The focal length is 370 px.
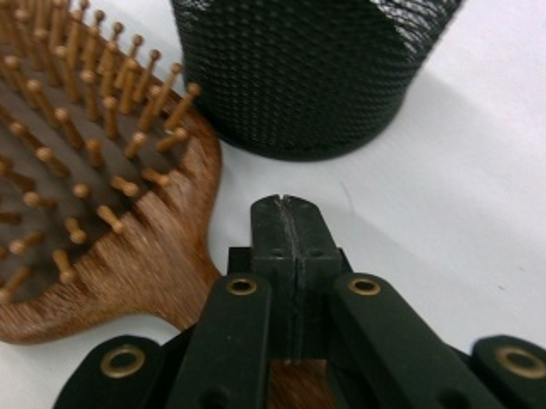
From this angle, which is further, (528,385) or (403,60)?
(403,60)

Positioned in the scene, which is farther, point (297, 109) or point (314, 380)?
point (297, 109)

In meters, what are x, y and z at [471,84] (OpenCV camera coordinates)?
(0.074, -0.045, 0.143)

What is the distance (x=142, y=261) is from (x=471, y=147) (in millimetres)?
115

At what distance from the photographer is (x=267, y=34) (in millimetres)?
83

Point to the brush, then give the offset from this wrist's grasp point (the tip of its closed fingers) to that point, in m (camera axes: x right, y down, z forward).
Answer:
(161, 247), offset (-0.029, 0.004, -0.024)

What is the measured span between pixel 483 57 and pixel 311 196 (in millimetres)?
93

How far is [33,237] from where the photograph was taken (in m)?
0.083

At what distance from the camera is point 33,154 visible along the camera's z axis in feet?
0.300

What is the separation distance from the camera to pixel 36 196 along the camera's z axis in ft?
0.272

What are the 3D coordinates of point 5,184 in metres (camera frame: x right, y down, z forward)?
(-0.067, -0.005, 0.088)

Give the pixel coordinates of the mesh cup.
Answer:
[311, 72]

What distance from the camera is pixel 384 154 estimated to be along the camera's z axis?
0.129m

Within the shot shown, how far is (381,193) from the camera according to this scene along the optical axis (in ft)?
0.405

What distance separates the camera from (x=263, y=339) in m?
0.054

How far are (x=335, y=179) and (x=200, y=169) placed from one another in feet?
0.155

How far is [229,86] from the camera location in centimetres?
10.4

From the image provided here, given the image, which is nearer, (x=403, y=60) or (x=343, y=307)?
(x=343, y=307)

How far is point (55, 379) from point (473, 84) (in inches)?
6.65
